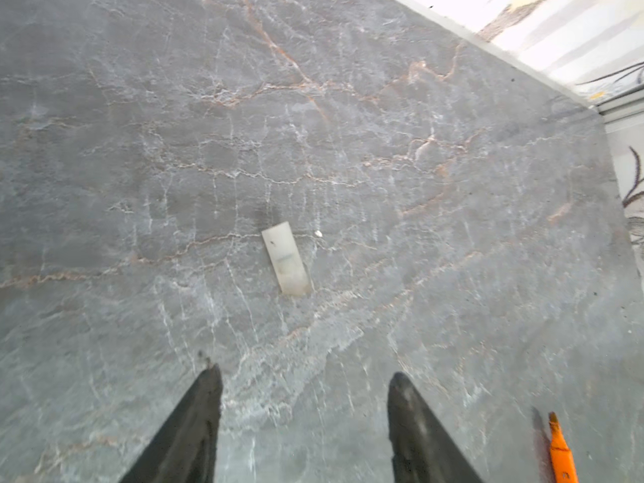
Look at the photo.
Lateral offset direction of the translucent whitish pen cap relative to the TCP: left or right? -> Compared with the jaws, the translucent whitish pen cap is off to the left.
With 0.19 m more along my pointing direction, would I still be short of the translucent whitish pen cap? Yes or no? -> no
